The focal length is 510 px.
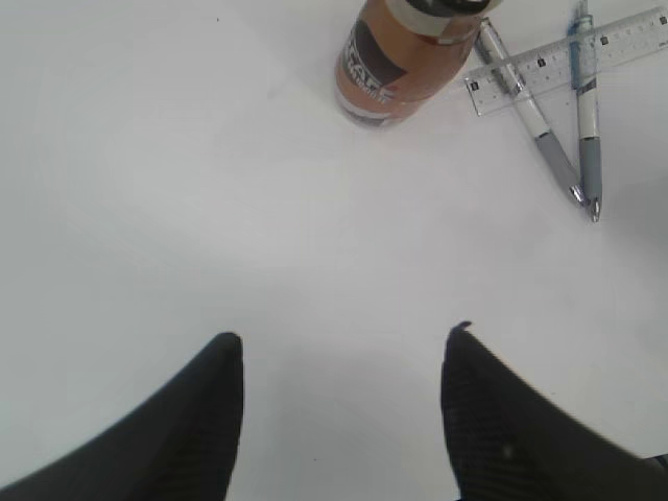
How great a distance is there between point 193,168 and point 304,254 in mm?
83

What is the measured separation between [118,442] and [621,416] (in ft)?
1.205

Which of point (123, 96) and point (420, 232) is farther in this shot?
point (420, 232)

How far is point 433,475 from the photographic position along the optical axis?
0.325 metres

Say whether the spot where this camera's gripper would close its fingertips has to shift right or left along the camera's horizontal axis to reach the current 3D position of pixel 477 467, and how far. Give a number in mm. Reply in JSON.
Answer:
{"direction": "right", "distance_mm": 24}

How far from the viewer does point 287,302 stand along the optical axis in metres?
0.312

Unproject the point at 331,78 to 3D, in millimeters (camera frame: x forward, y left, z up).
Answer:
(322, 2, 97)

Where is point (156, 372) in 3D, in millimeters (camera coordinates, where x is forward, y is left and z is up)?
(297, 103, -80)

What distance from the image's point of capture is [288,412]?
0.309 meters

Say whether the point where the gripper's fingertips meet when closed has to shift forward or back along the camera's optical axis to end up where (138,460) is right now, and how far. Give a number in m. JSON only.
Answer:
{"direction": "back", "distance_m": 0.051}

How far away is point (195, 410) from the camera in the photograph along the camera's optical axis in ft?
0.278

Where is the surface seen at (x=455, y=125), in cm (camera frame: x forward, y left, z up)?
(33.6, -7.9, 7.0)

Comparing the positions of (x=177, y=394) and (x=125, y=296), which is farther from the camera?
(x=125, y=296)

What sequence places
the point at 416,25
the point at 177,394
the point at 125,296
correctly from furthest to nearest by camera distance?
the point at 125,296
the point at 416,25
the point at 177,394

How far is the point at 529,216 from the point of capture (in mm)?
343

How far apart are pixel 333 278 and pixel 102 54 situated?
7.38 inches

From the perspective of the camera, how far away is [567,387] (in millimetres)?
344

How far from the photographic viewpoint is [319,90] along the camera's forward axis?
0.321 m

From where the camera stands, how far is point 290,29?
1.046 ft

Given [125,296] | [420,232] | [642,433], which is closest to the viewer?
[125,296]

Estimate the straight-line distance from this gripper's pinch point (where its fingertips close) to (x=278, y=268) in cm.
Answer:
19.5

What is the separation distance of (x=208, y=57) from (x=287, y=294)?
0.150 m

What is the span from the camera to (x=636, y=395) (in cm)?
35.3

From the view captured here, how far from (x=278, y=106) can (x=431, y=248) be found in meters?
0.132

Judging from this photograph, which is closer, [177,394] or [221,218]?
[177,394]

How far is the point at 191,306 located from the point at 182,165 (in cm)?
8.3

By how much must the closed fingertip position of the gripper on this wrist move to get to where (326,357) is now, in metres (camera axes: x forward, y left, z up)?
(0.194, 0.008, -0.044)
